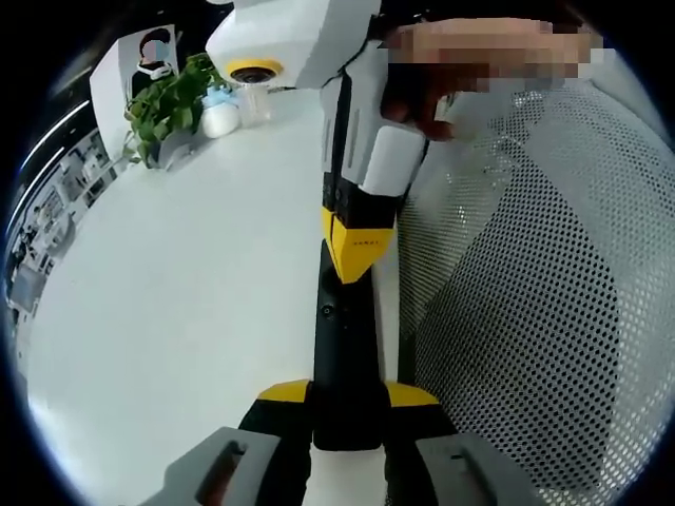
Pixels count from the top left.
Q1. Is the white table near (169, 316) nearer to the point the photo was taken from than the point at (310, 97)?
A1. Yes.

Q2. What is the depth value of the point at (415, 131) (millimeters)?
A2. 62 mm.

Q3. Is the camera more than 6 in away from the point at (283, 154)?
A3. Yes.

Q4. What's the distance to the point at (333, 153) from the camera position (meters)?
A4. 0.109 m.

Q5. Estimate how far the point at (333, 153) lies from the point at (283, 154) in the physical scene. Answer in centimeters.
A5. 27.0 cm.

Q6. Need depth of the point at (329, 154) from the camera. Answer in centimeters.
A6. 11.4 cm.

